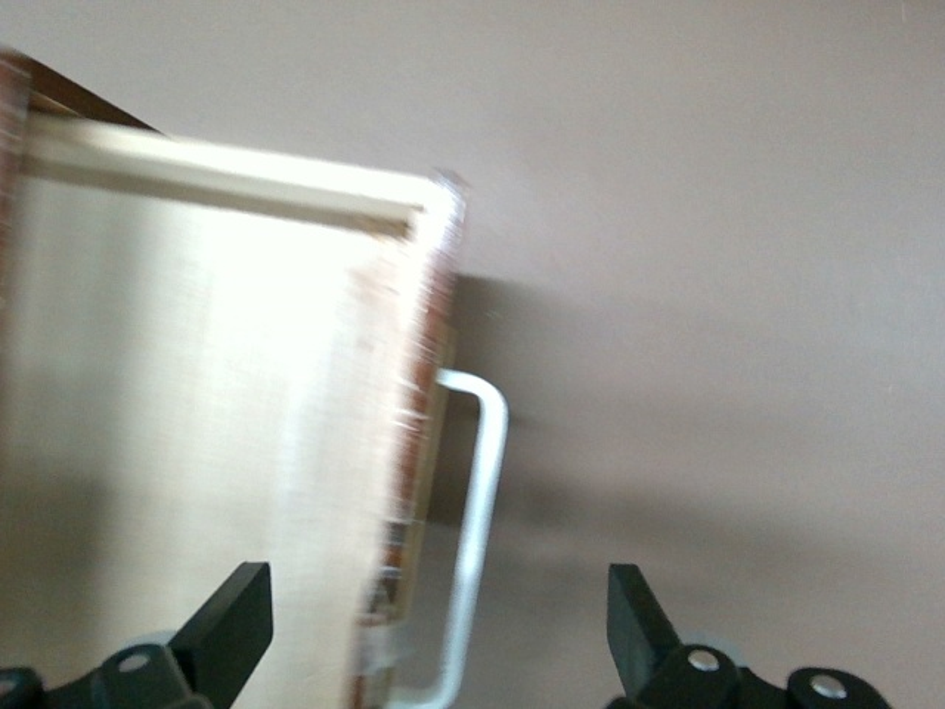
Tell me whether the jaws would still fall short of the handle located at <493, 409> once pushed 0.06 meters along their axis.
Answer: yes
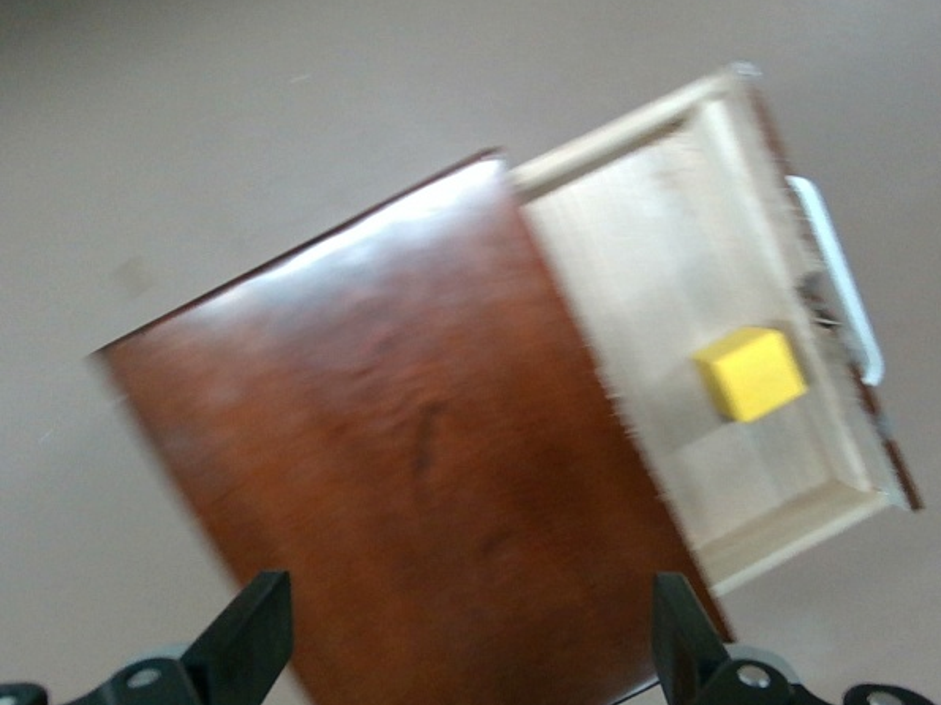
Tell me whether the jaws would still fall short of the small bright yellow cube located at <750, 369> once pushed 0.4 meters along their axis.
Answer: no
